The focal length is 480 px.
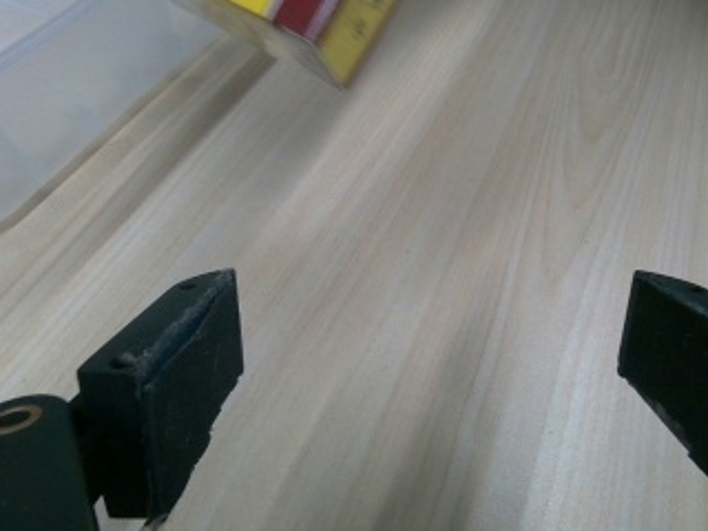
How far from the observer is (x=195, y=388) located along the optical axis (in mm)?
77

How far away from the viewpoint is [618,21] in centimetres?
26.3

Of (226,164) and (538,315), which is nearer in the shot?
(538,315)

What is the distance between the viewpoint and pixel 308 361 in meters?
0.15

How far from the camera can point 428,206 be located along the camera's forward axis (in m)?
0.18

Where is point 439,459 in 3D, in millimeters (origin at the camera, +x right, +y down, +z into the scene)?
(24, 55, 135)

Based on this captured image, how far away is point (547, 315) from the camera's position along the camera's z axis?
0.16 metres

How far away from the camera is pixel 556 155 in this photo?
202mm

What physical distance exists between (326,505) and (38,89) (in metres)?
0.15

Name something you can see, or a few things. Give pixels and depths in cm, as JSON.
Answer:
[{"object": "box", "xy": [308, 27], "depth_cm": 13.0}, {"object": "tub", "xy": [21, 109], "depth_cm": 14.7}]

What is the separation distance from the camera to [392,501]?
129 millimetres

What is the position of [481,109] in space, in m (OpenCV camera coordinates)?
(0.058, -0.071, 0.215)

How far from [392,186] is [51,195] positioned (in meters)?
0.12

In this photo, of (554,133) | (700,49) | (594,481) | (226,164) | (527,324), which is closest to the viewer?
(594,481)

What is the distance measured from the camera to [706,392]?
0.234 feet

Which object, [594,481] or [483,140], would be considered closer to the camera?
[594,481]

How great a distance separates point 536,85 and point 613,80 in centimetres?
4.4

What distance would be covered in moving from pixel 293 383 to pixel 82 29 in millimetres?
127
